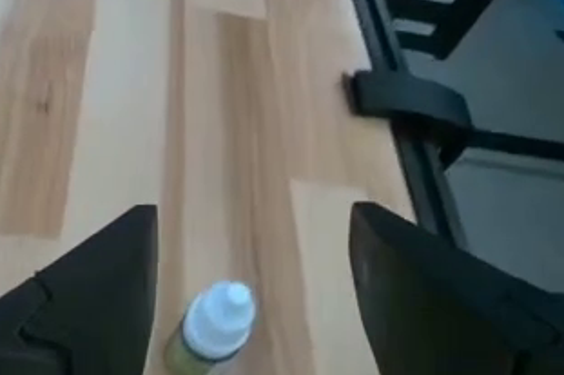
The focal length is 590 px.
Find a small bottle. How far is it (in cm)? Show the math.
Location: (211, 336)
Edge pixels: (185, 317), (240, 348)
Size in the image = sqrt((240 - 185)**2 + (348 - 317)**2) = 63 px
Real size ~ 1.7 cm
Distance = focal length * real size / size in the image = 590 * 1.7 / 63 = 15.9 cm
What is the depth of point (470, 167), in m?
1.530
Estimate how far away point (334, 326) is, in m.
0.206
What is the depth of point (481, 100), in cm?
174.5
